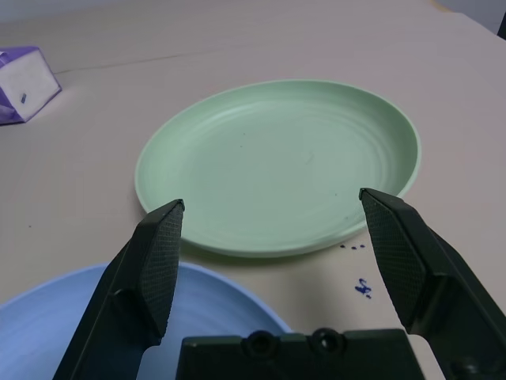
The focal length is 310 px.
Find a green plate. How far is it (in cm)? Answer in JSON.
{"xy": [267, 162], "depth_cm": 23.0}
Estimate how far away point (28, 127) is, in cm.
35.0
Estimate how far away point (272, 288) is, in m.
0.155
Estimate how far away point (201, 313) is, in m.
0.142
